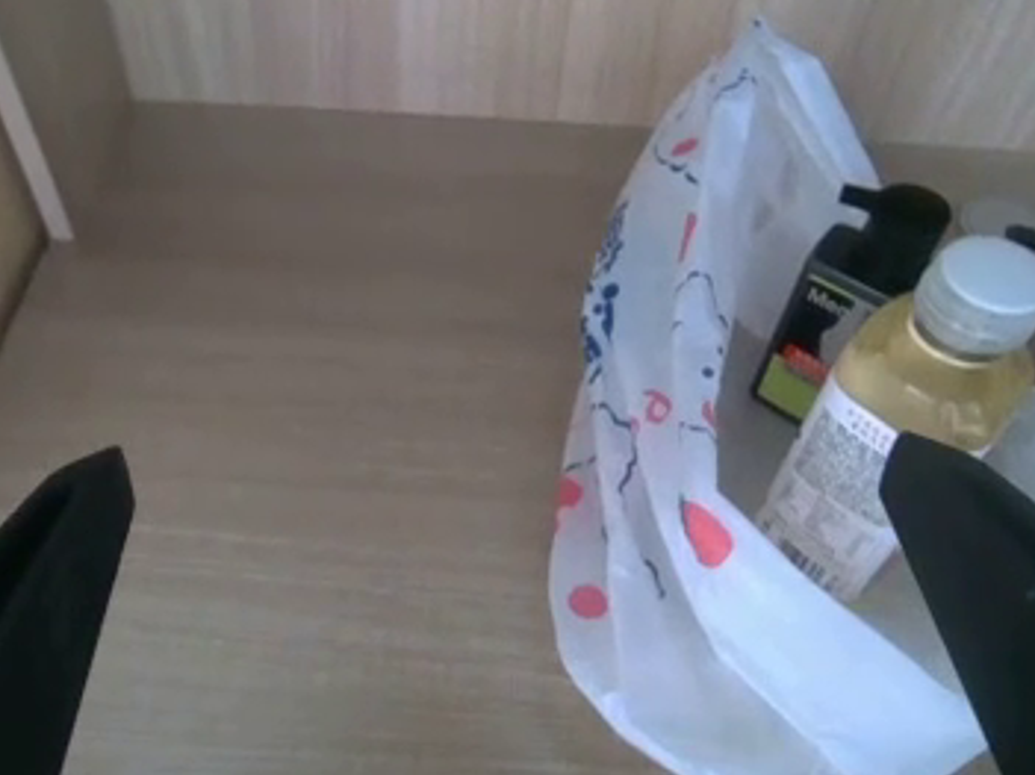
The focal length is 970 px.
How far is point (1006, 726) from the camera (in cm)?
10.1
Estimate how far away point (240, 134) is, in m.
0.640
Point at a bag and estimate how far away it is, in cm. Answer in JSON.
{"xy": [744, 679], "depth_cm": 37.5}
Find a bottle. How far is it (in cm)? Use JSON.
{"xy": [868, 260], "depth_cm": 42.1}
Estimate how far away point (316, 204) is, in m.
0.602
